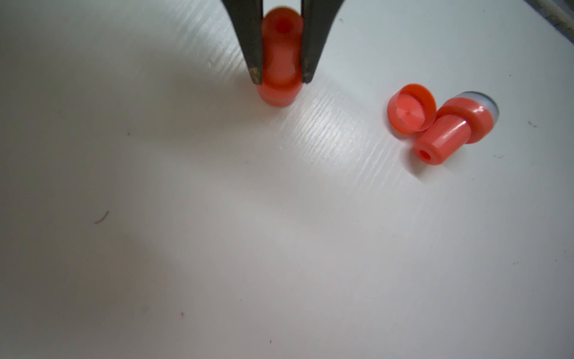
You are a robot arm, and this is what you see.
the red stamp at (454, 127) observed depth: 10 cm
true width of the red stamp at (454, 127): 2 cm
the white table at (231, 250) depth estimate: 10 cm
